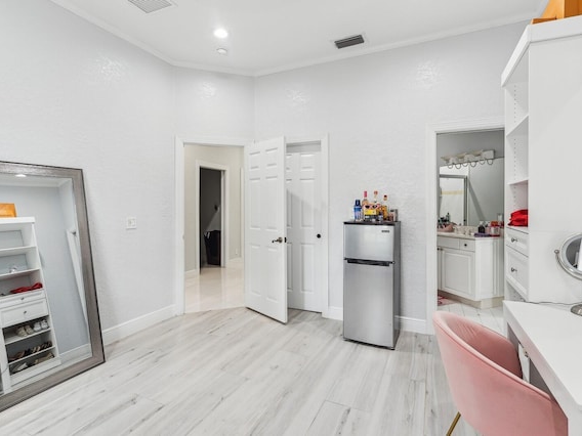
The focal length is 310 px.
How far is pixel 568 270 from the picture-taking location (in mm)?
1398

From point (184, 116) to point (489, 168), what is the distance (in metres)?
3.97

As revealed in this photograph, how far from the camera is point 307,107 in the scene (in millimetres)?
3525

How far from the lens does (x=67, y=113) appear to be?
8.24ft

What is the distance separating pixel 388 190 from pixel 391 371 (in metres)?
1.65

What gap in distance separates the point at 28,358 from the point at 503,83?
3639mm

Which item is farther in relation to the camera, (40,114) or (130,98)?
(130,98)

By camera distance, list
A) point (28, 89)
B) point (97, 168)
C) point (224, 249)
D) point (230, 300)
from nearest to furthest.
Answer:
point (28, 89) < point (97, 168) < point (230, 300) < point (224, 249)

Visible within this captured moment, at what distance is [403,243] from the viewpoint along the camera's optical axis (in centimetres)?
309

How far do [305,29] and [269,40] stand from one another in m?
0.39

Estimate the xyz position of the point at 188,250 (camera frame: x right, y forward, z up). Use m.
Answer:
(-1.80, 5.47, -0.57)

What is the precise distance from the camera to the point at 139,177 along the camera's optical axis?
312cm

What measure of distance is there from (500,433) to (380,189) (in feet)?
7.79

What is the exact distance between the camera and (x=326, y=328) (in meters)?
3.21

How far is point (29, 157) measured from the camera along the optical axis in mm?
2287

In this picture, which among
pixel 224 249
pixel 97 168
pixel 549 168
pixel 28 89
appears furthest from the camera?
pixel 224 249

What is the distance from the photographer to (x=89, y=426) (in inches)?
69.6

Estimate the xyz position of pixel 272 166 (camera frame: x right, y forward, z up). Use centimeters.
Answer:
(-20, 336, 55)

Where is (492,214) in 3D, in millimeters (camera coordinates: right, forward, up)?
(2714, 4196, 47)

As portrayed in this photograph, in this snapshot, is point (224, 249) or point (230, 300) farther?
point (224, 249)

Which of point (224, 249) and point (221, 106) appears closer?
point (221, 106)

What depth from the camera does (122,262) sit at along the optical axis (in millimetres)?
2958

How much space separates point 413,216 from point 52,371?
125 inches
